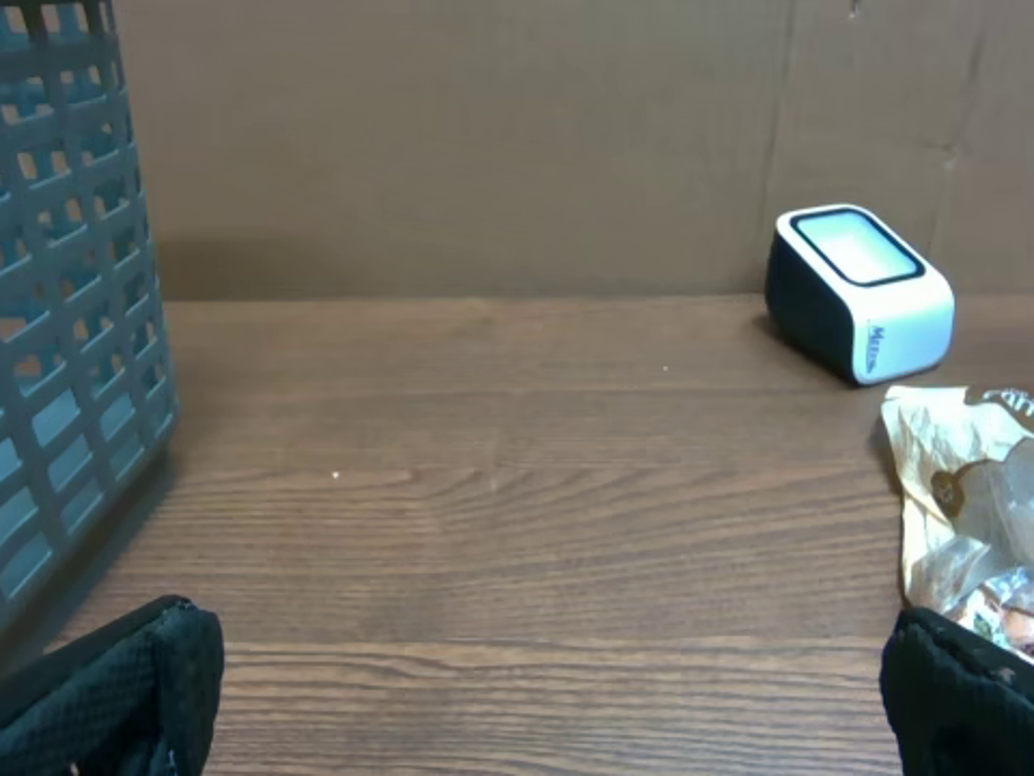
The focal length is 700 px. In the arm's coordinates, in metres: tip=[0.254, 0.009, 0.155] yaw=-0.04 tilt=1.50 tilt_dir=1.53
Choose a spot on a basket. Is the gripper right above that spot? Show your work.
Basket: at (14, 386)
Spot straight below the gripper: below the picture
Error right in the picture ≈ -0.195 m
Error up in the picture ≈ 0.154 m
Picture right, in the arm's axes = (cos(yaw), sin(yaw)) = (cos(-0.04), sin(-0.04)) = (0.999, -0.040)
Picture up, in the arm's axes = (-sin(yaw), cos(yaw)) = (0.040, 0.999)
Move = error right × picture right + error up × picture up = -0.195 × (0.999, -0.040) + 0.154 × (0.040, 0.999) = (-0.189, 0.162) m
Goal = tip + move = (0.254, 0.009) + (-0.189, 0.162) = (0.065, 0.171) m
Length of the move = √((-0.189)² + 0.162²) = 0.249 m
Lined up (within 0.02 m)? 0.249 ≥ 0.02, so no
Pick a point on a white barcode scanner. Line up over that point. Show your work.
White barcode scanner: at (860, 300)
Spot straight below the gripper: below the picture
Error right in the picture ≈ 0.204 m
Error up in the picture ≈ 0.358 m
Picture right, in the arm's axes = (cos(yaw), sin(yaw)) = (cos(-0.04), sin(-0.04)) = (0.999, -0.040)
Picture up, in the arm's axes = (-sin(yaw), cos(yaw)) = (0.040, 0.999)
Move = error right × picture right + error up × picture up = 0.204 × (0.999, -0.040) + 0.358 × (0.040, 0.999) = (0.218, 0.349) m
Goal = tip + move = (0.254, 0.009) + (0.218, 0.349) = (0.472, 0.358) m
Length of the move = √(0.218² + 0.349²) = 0.411 m
Lined up before the move (within 0.02 m)? 0.411 ≥ 0.02, so no
